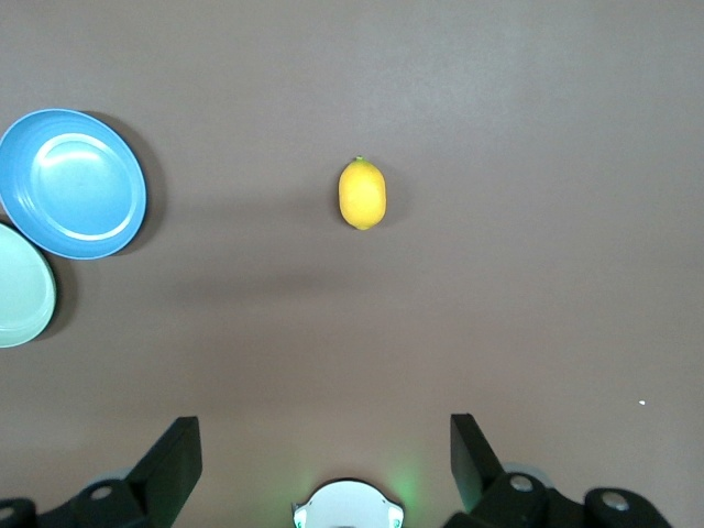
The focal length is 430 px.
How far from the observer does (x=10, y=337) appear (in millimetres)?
638

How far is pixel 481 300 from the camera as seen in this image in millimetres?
615

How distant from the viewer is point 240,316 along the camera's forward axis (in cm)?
63.2

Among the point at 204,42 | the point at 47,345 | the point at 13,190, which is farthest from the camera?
the point at 47,345

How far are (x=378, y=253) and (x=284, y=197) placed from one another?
151mm

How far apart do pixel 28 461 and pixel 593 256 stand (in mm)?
967

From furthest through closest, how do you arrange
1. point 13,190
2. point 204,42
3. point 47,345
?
point 47,345 > point 13,190 > point 204,42

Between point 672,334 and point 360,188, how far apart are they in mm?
515

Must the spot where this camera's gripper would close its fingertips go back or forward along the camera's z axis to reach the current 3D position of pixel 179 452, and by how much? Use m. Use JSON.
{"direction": "back", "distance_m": 0.032}

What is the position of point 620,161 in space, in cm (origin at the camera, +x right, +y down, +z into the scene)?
(34.9, -13.7, 55.3)

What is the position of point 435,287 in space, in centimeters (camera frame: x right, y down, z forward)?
(11.5, 3.1, 61.2)

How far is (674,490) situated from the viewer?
2.311 feet

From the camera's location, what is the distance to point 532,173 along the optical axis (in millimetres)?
561

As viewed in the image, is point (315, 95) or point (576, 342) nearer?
point (315, 95)

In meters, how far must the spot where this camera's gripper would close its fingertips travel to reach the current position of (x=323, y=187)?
0.44

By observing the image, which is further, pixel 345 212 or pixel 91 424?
pixel 91 424

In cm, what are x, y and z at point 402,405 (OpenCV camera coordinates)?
(7.5, 22.0, 67.0)

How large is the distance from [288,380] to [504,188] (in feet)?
1.39

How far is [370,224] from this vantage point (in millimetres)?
544

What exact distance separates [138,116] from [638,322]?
29.79 inches

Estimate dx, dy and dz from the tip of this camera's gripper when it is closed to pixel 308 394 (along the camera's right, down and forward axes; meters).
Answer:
(-0.062, 0.142, 0.504)

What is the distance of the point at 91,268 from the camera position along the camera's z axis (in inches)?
24.27

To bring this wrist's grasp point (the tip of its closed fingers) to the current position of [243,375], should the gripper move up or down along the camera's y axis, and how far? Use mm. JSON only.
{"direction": "down", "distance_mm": 111}

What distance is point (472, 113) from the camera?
541 millimetres

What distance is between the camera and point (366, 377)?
65.7 centimetres

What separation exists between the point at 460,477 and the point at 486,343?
528 millimetres

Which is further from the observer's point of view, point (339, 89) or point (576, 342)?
point (576, 342)
